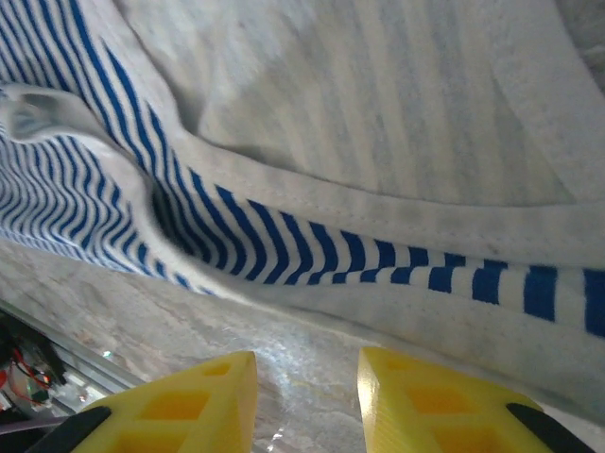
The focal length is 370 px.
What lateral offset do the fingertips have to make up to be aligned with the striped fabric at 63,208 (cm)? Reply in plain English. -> Close to 12 centimeters left.
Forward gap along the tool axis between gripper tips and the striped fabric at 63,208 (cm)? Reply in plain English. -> 10 centimeters in the pointing direction.
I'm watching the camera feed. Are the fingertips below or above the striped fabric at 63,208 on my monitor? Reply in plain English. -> In the picture, the fingertips are below the striped fabric at 63,208.
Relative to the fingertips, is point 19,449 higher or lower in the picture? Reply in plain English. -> In the picture, point 19,449 appears lower than the fingertips.
